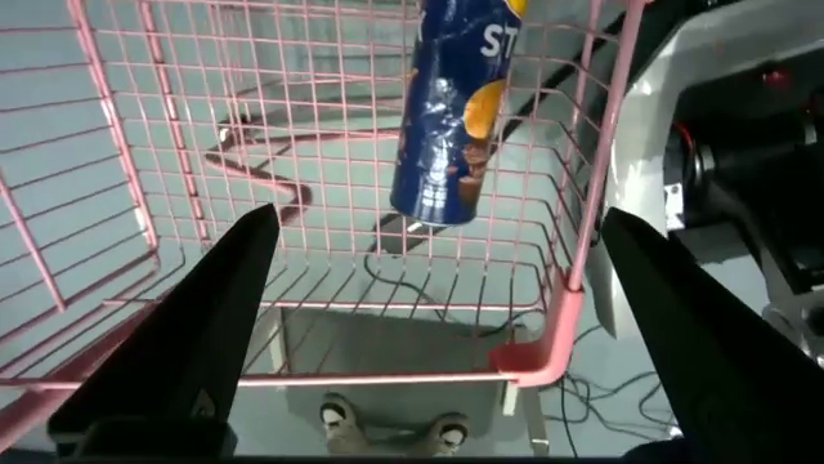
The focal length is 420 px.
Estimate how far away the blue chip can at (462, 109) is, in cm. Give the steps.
Physical span ≈ 5.8 cm
Edges: (407, 98), (497, 116)
Apparent span = √((497 - 407)² + (116 - 98)²) = 92 px
Depth = focal length · physical span / apparent span = 420 · 5.8 / 92 = 26.5 cm
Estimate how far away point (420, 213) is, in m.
0.285
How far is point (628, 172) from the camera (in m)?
0.666
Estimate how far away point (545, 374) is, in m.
0.259
